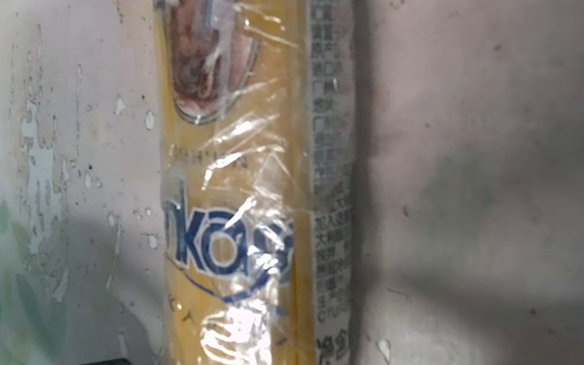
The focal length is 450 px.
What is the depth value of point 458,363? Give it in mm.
roughly 112 mm
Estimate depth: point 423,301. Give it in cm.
roughly 11.6 cm
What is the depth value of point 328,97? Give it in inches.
roughly 4.1 in
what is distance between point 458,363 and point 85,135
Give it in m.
roughly 0.195 m
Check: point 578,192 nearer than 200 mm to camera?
yes
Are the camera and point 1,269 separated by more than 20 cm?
yes
